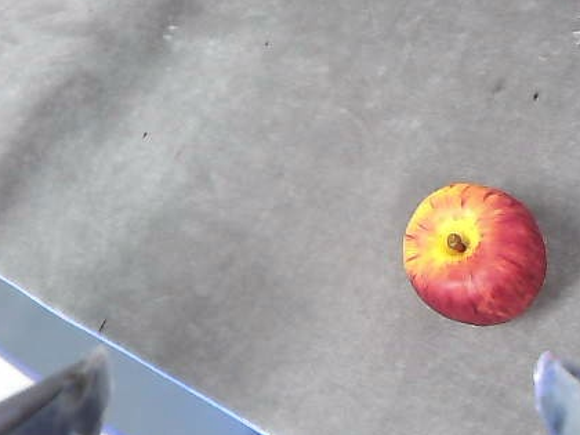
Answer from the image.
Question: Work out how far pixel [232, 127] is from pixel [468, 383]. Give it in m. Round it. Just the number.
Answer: 0.26

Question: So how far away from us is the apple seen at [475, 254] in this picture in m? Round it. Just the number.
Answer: 0.29

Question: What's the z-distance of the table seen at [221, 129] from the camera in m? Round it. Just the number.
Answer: 0.48

